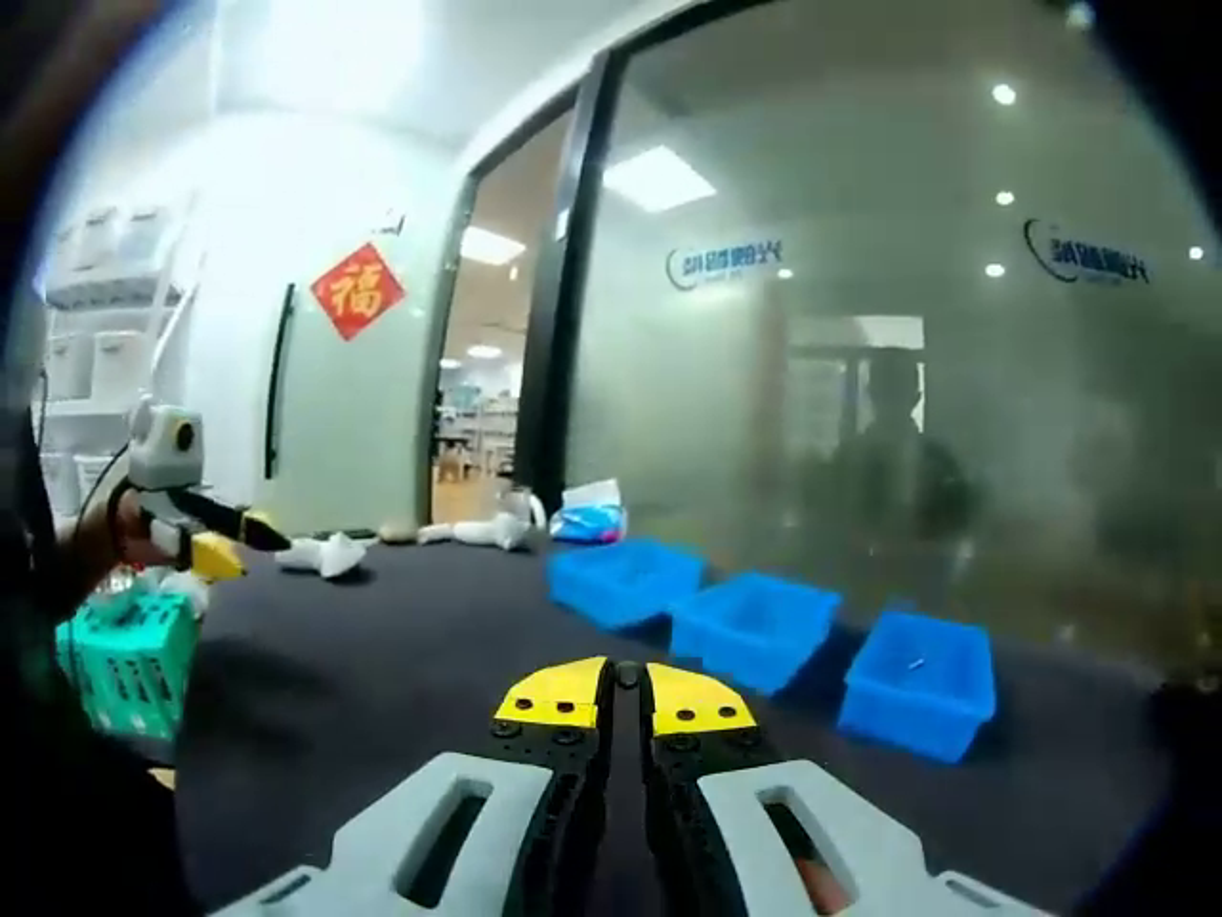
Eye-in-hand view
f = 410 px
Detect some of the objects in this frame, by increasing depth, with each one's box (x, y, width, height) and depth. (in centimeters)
- blue plastic bin: [838, 611, 157, 151]; 26.7 cm
- blue plastic bin: [670, 573, 172, 122]; 41.3 cm
- blue plastic bin: [548, 539, 157, 91]; 53.9 cm

